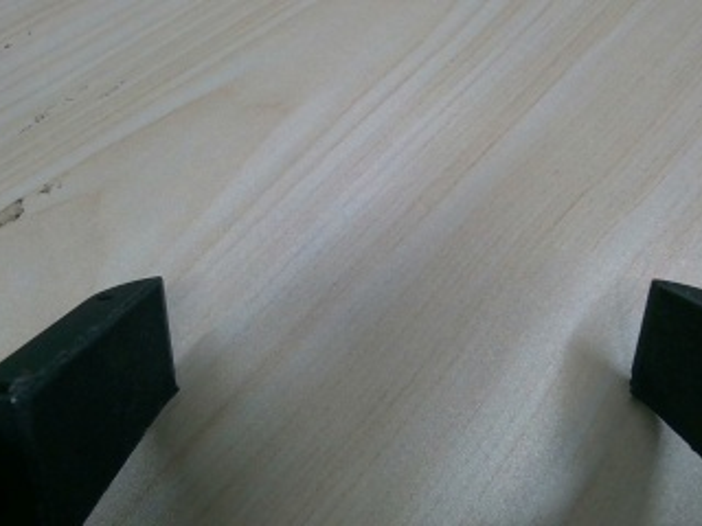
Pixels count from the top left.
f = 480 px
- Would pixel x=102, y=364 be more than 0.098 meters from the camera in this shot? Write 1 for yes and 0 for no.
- 0
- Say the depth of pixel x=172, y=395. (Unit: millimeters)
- It's roughly 96 millimeters from the lens.
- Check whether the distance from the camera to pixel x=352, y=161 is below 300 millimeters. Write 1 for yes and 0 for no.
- 1
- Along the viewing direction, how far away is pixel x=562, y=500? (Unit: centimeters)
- Approximately 8.8 centimeters.
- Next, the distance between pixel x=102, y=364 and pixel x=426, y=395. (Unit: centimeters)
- roughly 6.0 centimeters
